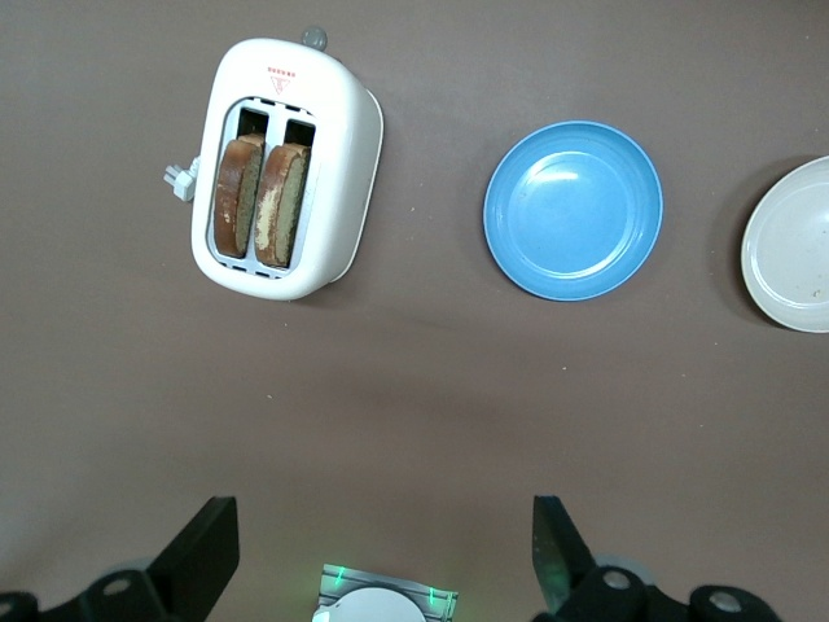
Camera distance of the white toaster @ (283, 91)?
42.0 centimetres

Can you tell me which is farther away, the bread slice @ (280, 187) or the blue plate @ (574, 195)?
the blue plate

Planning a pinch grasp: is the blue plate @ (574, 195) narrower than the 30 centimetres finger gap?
yes

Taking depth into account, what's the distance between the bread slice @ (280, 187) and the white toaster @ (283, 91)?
8.9 centimetres

